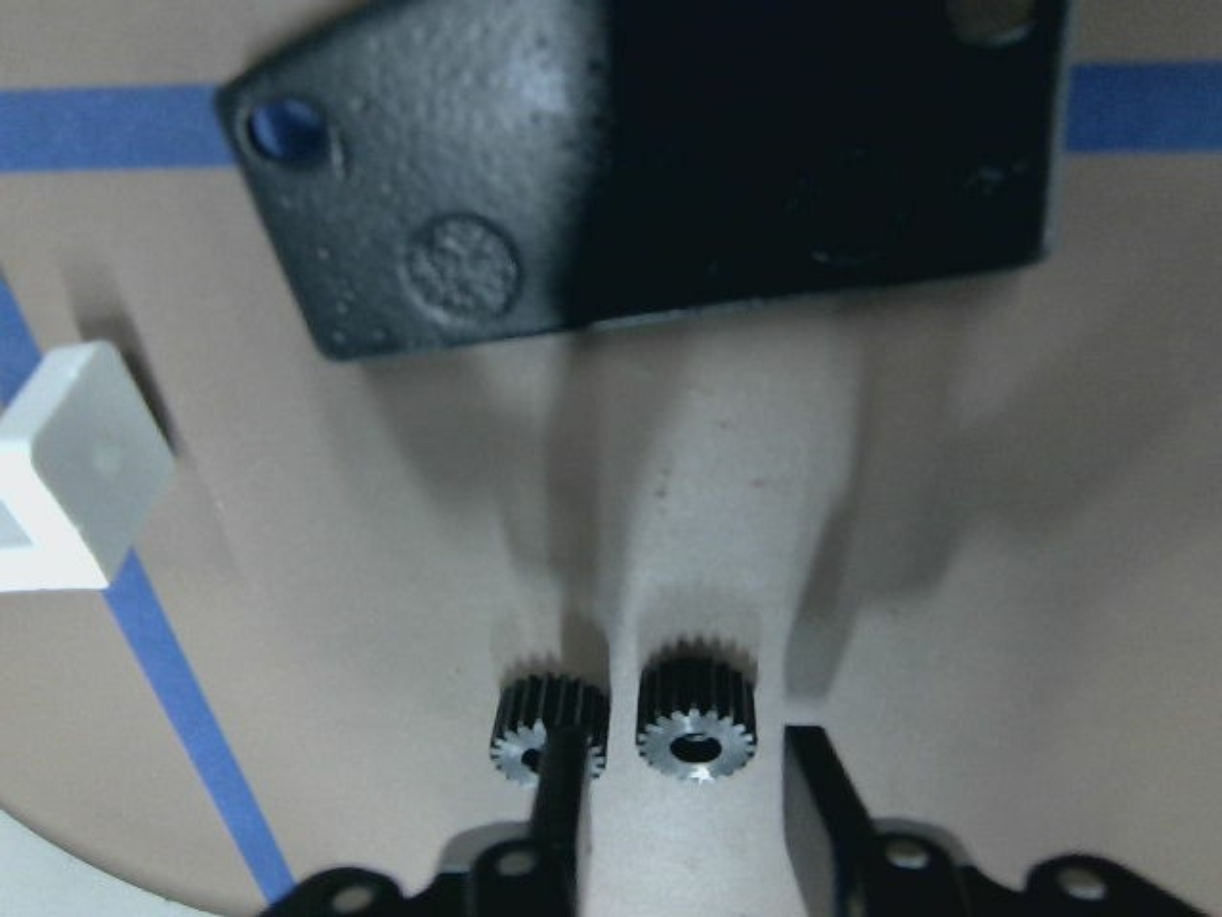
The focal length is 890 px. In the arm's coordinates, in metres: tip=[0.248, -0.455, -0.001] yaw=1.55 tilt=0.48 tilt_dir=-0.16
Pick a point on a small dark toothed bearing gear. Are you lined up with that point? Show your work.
Small dark toothed bearing gear: pixel (697, 736)
Going straight down, the gripper lands at: (684, 779)
Offset right in the picture ≈ 0.003 m
Offset up in the picture ≈ 0.007 m
Picture right, in the arm's axes = (cos(yaw), sin(yaw)) = (cos(1.55), sin(1.55)) = (0.021, 1.000)
Picture up, in the arm's axes = (-sin(yaw), cos(yaw)) = (-1.000, 0.021)
Move = offset right · picture right + offset up · picture up = 0.003 · (0.021, 1.000) + 0.007 · (-1.000, 0.021) = (-0.007, 0.003) m
New position = tip + move = (0.248, -0.455) + (-0.007, 0.003) = (0.241, -0.452) m
Distance to move = √((-0.007)² + 0.003²) = 0.008 m
Lined up (within 0.02 m)? 0.008 < 0.02, so yes
